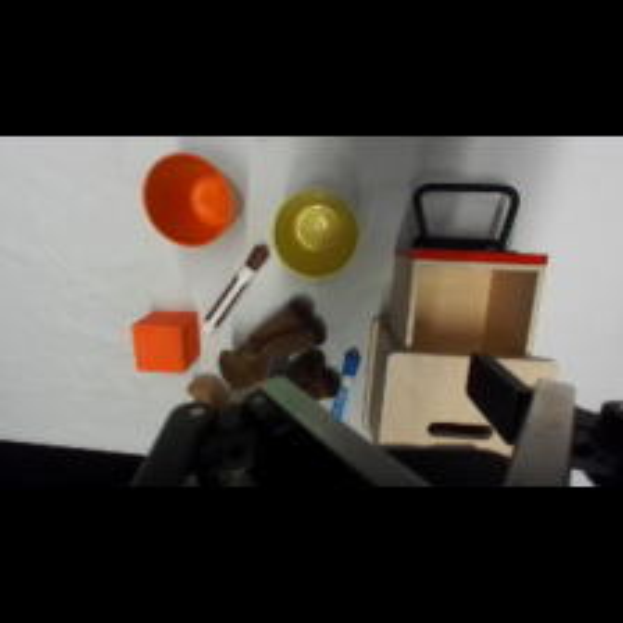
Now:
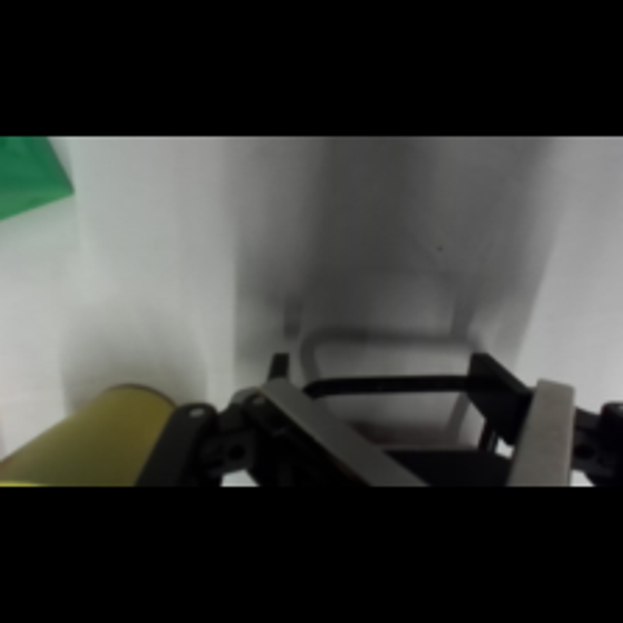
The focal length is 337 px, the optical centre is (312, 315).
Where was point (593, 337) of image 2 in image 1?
[559, 178]
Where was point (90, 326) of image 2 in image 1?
[304, 165]
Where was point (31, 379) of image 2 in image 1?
[269, 195]
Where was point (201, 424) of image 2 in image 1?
on the gripper
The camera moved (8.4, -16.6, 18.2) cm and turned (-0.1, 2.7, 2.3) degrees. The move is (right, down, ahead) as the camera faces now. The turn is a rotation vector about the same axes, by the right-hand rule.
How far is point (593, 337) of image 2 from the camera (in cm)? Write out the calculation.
In image 1: (559, 178)
Lens distortion: small
Corrected for the turn = (559, 178) rotated by (0.1, -2.7, -2.3) degrees = (530, 173)
Disparity in y = 173 - 337 = -164 px
Pixels from centre = 173 - 315 = -142 px
Depth = (focal length · move down - pixels from centre · move ahead) / disparity = (337 · (-16.6) - (-142) · 18.2) / (-164) = (-5594.2 - (-2584.4)) / (-164) = -3009.8 / (-164) = 18.4 cm
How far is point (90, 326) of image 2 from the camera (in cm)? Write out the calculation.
In image 1: (304, 165)
Lens distortion: small
Corrected for the turn = (304, 165) rotated by (0.1, -2.7, -2.3) degrees = (282, 165)
Disparity in x = 282 - 90 = 192 px
Pixels from centre = 282 - 312 = -30 px
Depth = (focal length · move right - pixels from centre · move ahead) / disparity = (337 · 8.4 - (-30) · 18.2) / 192 = (2830.8 - (-546)) / 192 = 3376.8 / 192 = 17.6 cm
